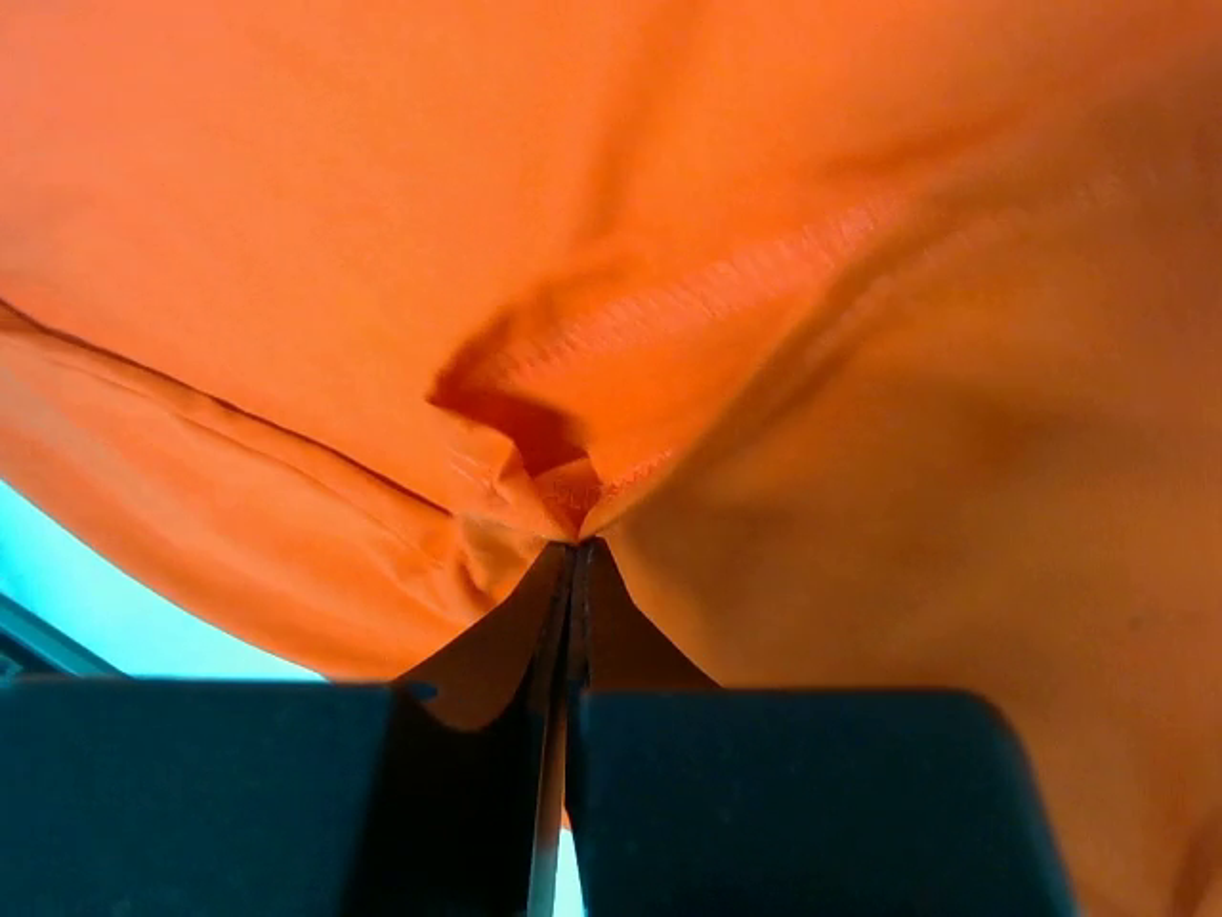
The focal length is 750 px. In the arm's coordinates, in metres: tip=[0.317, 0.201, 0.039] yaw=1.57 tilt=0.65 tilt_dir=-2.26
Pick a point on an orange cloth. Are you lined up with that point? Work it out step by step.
Orange cloth: pixel (571, 499)
Where the gripper would land if lowered vertically: (634, 503)
Gap right in the image ~ -0.017 m
Gap up in the image ~ -0.005 m
Image right, in the arm's axes = (cos(yaw), sin(yaw)) = (cos(1.57), sin(1.57)) = (0.001, 1.000)
Image up, in the arm's axes = (-sin(yaw), cos(yaw)) = (-1.000, 0.001)
Move = gap right * image right + gap up * image up = -0.017 * (0.001, 1.000) + (-0.005) * (-1.000, 0.001) = (0.005, -0.017) m
New position = tip + move = (0.317, 0.201) + (0.005, -0.017) = (0.322, 0.184) m
Distance to move = sqrt(0.005**2 + (-0.017)**2) = 0.018 m
Lined up (within 0.02 m)? 0.018 < 0.02, so yes
